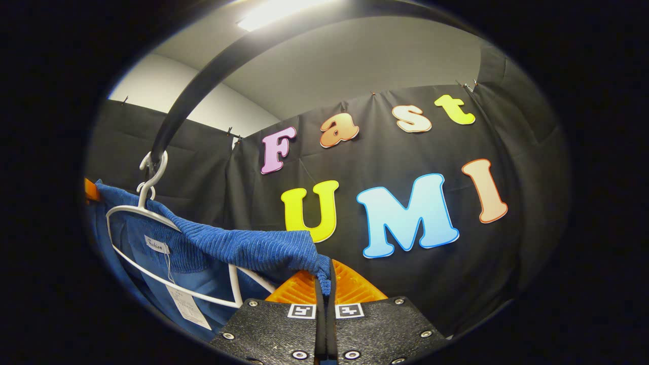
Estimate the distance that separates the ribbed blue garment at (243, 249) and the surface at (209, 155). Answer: 129.0 cm
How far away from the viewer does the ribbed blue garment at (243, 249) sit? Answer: 11.0 cm
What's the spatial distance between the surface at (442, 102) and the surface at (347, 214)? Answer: 81.8 cm
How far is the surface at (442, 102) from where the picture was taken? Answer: 57.2 cm
